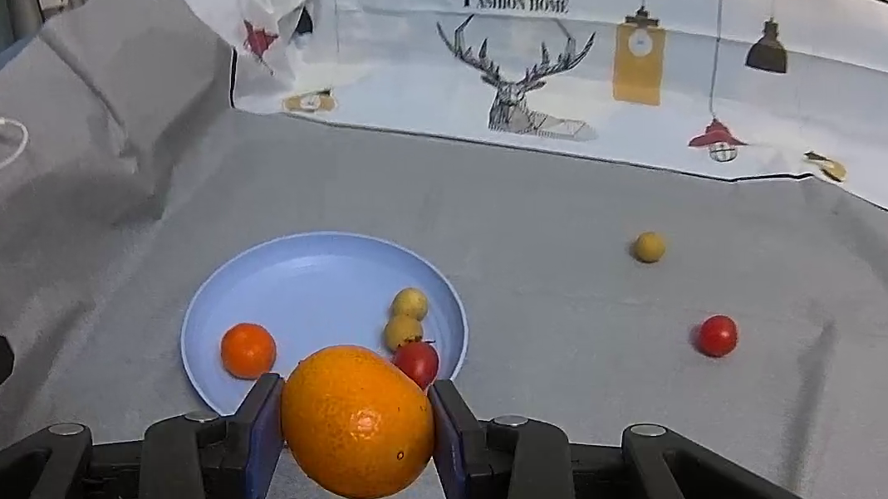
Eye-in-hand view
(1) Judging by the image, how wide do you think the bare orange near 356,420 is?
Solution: My estimate is 0.033 metres.
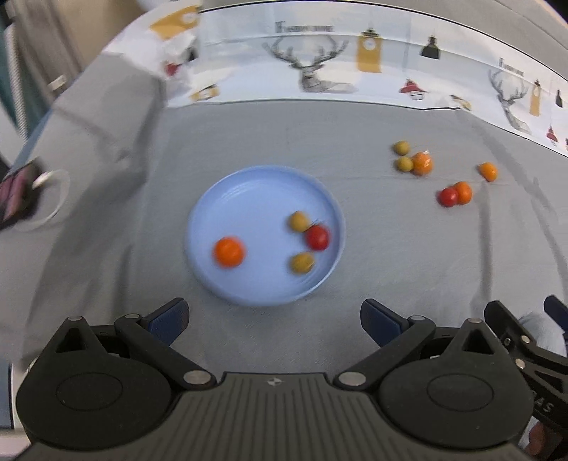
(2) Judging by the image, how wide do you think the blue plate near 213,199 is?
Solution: My estimate is 0.197 metres.
